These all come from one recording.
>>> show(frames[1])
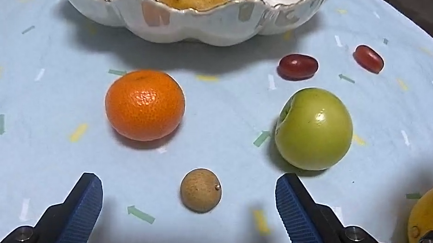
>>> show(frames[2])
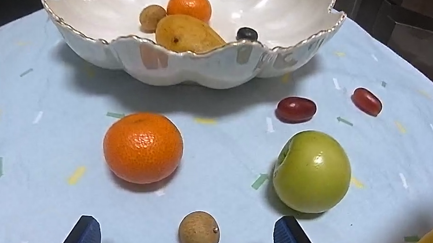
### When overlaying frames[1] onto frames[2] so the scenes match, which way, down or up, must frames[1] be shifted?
down

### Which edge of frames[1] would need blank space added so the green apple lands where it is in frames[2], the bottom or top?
top

